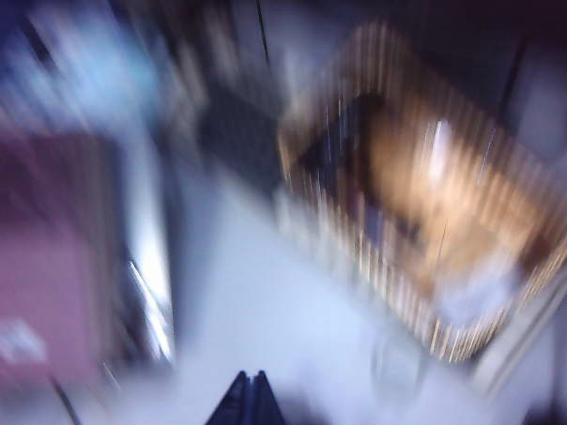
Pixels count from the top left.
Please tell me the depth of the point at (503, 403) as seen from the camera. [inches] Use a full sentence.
The camera is separated from the point at (503, 403) by 13.7 inches.
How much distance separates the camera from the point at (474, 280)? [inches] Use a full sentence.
Measured from the camera, the point at (474, 280) is 13.1 inches away.
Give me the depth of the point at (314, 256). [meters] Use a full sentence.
The distance between the lens and the point at (314, 256) is 0.429 meters.
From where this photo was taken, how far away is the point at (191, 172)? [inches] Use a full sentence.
The camera sees the point at (191, 172) at a depth of 19.5 inches.
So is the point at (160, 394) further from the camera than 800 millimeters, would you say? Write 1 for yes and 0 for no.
0
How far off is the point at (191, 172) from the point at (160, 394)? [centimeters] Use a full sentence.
The vector from the point at (160, 394) to the point at (191, 172) has a length of 23.5 centimeters.
